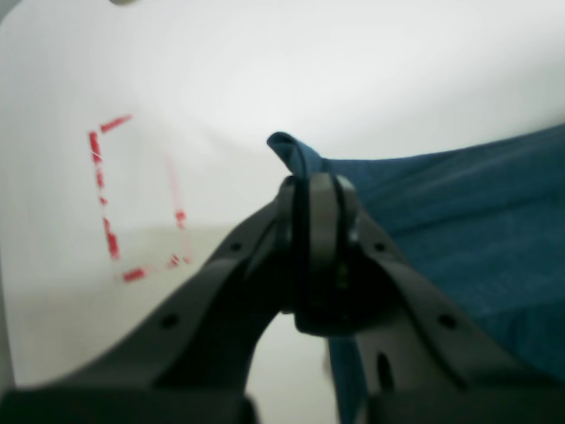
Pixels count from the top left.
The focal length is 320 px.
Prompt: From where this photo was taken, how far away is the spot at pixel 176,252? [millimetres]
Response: Roughly 273 mm from the viewpoint.

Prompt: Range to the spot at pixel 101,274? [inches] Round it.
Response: The camera is 12 in from the spot at pixel 101,274.

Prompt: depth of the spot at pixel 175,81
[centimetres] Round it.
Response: 30 cm or so.

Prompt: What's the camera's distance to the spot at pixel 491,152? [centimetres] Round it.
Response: It's 17 cm away.

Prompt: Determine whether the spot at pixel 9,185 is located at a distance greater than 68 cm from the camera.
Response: no

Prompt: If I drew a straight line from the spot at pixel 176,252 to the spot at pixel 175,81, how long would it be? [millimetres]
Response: I get 155 mm.

